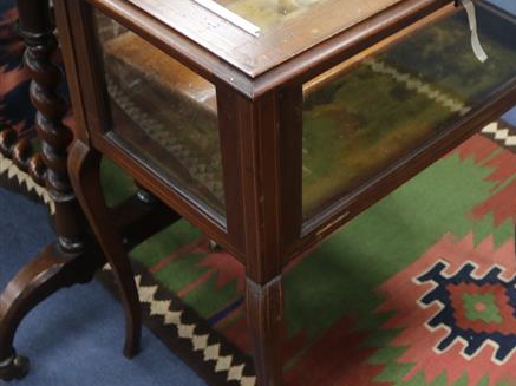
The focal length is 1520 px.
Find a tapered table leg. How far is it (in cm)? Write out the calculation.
Position in the image: (108, 235)
Opposite edges: (77, 141), (138, 348)
Apparent size = √((138 - 77)² + (348 - 141)²) = 216 px
Actual size ≈ 30.7 cm
Depth = focal length × actual size / apparent size = 1520 × 30.7 / 216 = 216.0 cm
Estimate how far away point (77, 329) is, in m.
2.43
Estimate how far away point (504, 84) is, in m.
2.11
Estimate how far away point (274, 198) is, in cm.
179.8
